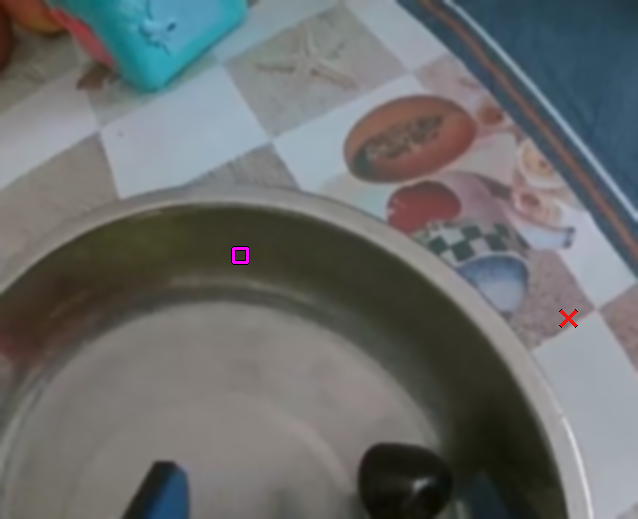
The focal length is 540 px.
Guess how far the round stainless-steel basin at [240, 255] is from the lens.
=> 17.7 cm
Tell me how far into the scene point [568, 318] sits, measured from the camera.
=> 16.4 cm
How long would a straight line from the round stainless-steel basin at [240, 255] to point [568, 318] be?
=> 11.0 cm
